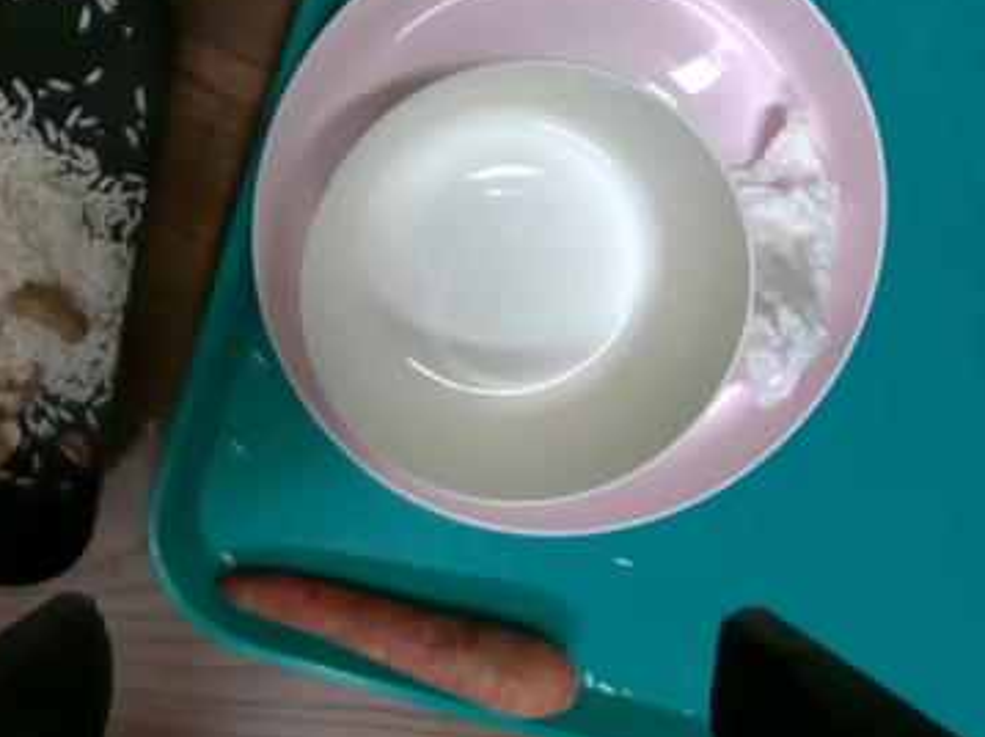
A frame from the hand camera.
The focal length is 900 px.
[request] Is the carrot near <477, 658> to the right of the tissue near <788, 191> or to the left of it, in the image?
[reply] left
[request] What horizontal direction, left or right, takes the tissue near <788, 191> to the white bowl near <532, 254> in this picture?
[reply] left
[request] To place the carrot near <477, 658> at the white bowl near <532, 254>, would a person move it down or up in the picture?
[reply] up
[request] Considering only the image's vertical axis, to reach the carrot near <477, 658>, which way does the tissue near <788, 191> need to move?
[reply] down
